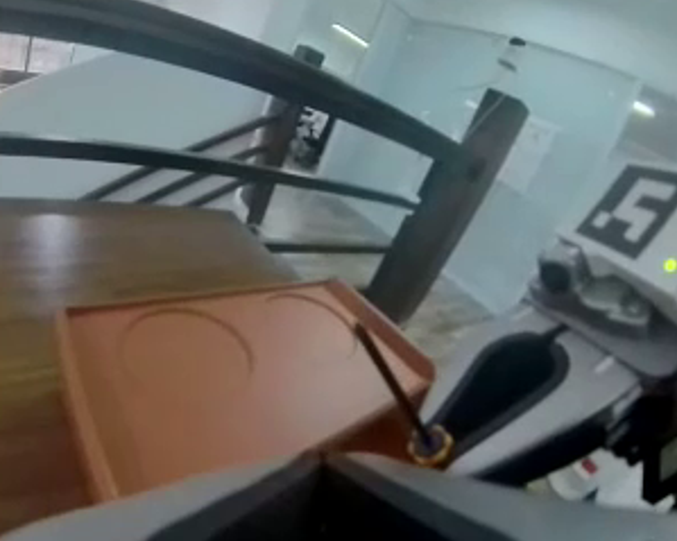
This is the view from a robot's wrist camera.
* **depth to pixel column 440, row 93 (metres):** 3.56
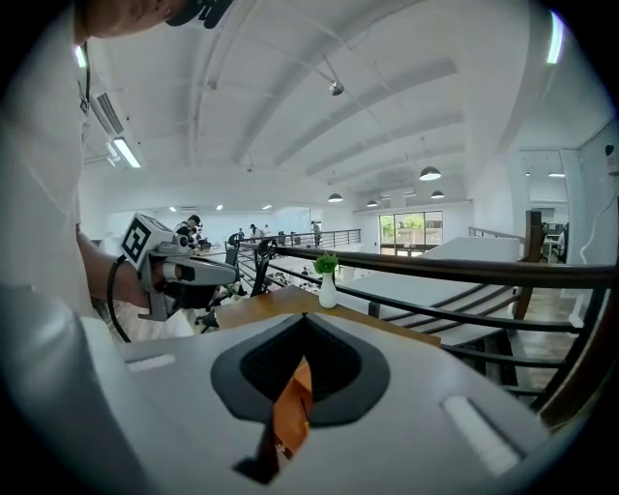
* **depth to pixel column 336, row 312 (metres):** 0.74
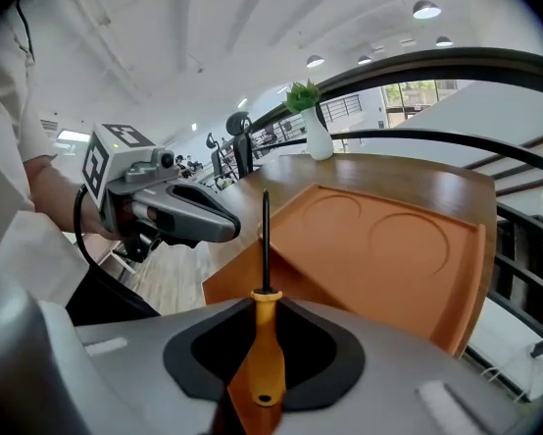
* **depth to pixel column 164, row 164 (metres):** 0.16
